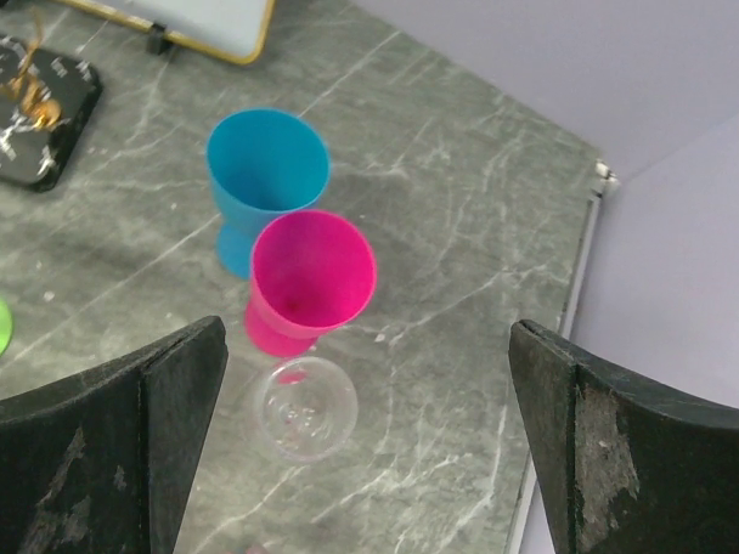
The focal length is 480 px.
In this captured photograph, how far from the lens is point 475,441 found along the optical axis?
0.49m

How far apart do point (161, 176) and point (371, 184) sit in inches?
8.55

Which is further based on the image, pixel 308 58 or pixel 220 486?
pixel 308 58

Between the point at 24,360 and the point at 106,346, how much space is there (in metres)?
0.06

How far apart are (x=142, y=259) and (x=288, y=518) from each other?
26.7 centimetres

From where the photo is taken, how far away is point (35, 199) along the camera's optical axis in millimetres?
436

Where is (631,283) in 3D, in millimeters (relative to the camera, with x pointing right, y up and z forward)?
(305, -8, 543)

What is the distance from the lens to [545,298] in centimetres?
56.1

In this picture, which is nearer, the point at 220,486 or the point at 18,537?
the point at 18,537

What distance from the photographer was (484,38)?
579mm

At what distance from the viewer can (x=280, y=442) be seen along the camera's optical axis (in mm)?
274

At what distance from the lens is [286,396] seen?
288mm

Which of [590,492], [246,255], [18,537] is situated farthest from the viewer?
[246,255]

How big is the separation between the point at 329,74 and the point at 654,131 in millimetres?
409

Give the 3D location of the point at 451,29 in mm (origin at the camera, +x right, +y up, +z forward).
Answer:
(103, 310, 587)

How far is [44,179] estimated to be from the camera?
1.401 feet

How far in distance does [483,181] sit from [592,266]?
0.641 feet

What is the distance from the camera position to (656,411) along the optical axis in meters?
0.07

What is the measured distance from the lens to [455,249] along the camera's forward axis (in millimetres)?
545

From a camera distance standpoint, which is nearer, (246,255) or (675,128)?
(246,255)

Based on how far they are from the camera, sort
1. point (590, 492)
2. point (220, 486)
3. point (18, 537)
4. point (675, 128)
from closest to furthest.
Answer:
point (18, 537) < point (590, 492) < point (220, 486) < point (675, 128)

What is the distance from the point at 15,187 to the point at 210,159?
23.6 centimetres

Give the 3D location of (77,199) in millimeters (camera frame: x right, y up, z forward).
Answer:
(-270, 71, 446)
